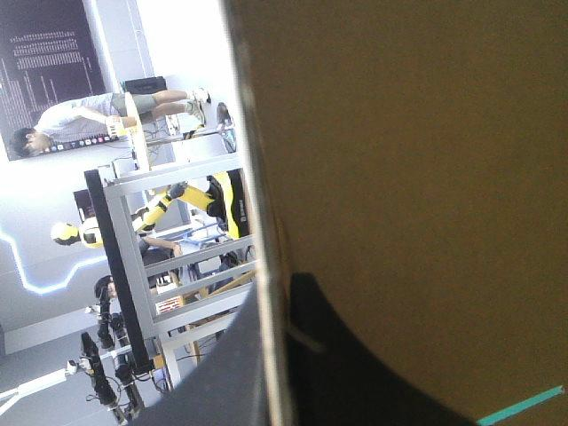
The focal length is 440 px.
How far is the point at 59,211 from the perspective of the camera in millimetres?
3964

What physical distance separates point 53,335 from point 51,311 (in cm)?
24.1

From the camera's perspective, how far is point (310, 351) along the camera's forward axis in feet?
0.260

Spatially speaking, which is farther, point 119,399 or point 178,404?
point 119,399

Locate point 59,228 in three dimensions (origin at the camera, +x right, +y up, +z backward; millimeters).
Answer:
(-1326, -226, -2661)

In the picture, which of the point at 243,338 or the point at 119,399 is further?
the point at 119,399

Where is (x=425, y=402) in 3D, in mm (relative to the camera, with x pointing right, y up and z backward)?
(20, -30, -63)

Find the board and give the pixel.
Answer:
[418, 177]

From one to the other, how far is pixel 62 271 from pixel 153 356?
9.047ft

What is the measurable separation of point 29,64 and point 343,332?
4544 millimetres

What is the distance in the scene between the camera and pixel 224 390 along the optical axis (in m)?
0.067

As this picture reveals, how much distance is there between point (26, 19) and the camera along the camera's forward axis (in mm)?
3811

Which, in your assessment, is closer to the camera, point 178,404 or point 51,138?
point 178,404

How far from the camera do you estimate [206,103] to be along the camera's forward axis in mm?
3638

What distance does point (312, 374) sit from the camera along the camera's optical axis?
0.072 meters

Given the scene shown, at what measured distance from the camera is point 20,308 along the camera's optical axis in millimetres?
4053

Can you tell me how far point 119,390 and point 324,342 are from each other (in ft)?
6.733

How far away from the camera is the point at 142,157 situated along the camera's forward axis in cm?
323.5
